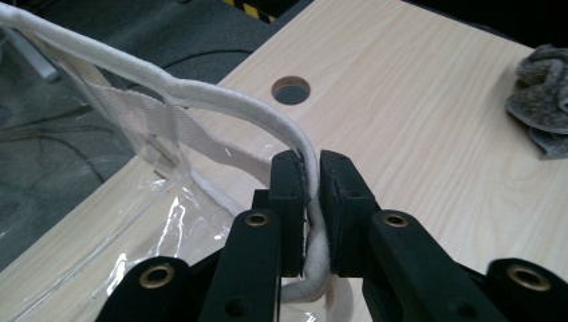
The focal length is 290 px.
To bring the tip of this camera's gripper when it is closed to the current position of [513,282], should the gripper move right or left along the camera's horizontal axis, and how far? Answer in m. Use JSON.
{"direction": "right", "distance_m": 0.034}

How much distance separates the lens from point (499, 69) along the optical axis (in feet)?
1.222

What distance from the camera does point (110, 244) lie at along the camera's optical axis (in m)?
0.286

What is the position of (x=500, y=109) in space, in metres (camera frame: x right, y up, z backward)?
(0.256, 0.061, -0.342)

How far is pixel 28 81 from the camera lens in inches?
51.45

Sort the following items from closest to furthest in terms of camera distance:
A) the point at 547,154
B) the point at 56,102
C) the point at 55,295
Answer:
the point at 55,295, the point at 547,154, the point at 56,102

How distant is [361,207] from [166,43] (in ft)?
5.062

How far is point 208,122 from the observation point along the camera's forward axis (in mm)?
354

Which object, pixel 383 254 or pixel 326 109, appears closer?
pixel 383 254

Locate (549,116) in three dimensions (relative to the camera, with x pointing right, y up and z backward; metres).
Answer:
(0.264, 0.045, -0.287)

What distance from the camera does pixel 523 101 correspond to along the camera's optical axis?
0.311 m

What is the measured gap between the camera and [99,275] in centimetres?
27.2

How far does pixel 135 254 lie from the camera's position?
0.919ft

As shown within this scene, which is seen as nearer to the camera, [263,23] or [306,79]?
[306,79]

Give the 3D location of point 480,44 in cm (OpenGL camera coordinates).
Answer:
(26.9, 15.9, -39.5)

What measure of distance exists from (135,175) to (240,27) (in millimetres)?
1271

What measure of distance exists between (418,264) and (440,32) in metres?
0.452

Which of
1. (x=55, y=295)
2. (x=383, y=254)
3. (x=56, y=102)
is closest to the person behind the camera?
(x=383, y=254)

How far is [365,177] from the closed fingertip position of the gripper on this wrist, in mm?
208

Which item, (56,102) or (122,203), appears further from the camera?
(56,102)

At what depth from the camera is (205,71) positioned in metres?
1.276

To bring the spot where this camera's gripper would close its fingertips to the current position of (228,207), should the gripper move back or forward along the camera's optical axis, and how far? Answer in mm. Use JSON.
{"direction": "forward", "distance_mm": 185}

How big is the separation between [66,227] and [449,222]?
0.385 m

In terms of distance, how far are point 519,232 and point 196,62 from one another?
51.56 inches

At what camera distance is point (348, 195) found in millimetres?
79

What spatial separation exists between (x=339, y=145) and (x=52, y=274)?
1.029 feet

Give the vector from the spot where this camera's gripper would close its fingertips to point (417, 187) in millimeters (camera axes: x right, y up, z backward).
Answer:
(128, -19, -186)
